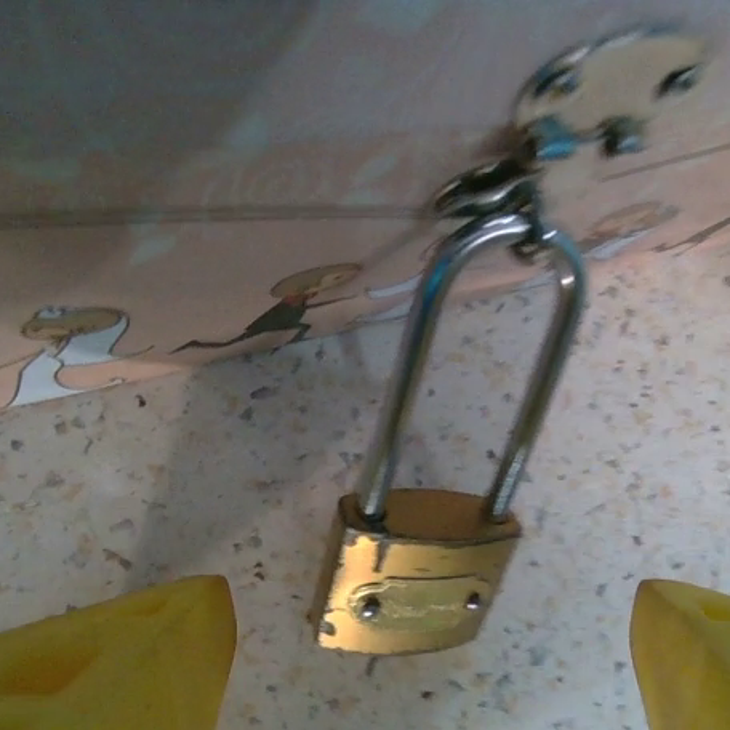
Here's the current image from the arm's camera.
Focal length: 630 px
Is the pink tin at pixel (x=152, y=240) or the brass padlock at pixel (x=415, y=578) nearer my end effector?

the brass padlock

